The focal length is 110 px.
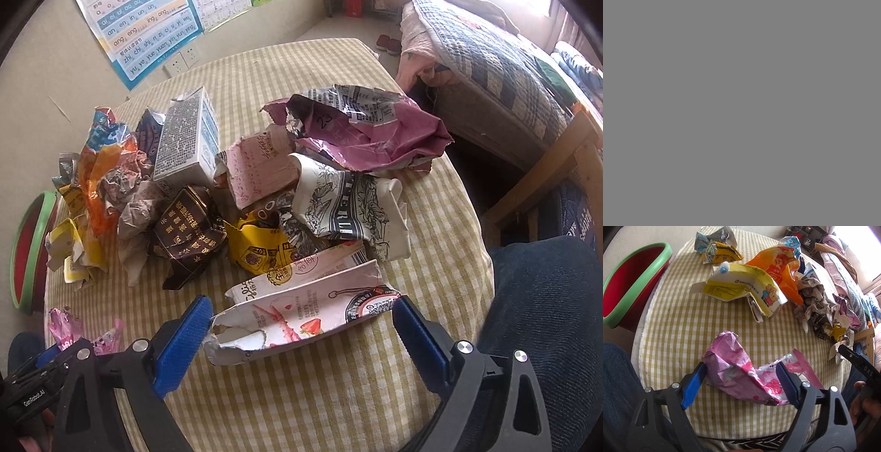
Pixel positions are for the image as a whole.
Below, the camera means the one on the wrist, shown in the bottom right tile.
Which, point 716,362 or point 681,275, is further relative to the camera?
point 681,275

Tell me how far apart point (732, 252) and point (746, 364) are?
0.608ft

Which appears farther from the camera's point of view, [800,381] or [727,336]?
[727,336]

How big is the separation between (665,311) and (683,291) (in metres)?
0.042

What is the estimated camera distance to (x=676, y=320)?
0.420 feet

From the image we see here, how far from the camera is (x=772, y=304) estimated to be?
0.408 ft

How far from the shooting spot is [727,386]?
0.093 metres

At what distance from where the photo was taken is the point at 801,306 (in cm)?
15.9

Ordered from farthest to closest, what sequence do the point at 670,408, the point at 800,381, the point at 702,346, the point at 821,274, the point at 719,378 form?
the point at 821,274 → the point at 702,346 → the point at 719,378 → the point at 800,381 → the point at 670,408

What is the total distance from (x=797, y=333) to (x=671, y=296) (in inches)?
8.60

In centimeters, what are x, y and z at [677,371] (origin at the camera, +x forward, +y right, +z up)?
(11.2, -8.1, -4.7)

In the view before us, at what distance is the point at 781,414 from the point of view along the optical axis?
0.123m

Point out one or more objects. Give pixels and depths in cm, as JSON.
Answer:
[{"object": "yellow checked cloth", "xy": [681, 330], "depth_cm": 12.7}, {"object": "orange bag", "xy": [780, 269], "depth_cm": 13.5}, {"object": "crumpled pink foil wrapper", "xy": [740, 370], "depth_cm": 8.8}, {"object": "yellow bear carton", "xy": [742, 290], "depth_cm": 14.1}]

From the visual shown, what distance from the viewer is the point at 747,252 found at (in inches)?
7.89

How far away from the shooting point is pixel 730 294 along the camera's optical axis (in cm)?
14.3

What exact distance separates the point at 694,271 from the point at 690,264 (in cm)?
2.8

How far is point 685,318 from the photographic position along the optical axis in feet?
0.432

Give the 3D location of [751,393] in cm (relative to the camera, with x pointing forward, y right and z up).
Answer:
(8.7, 1.0, -5.4)
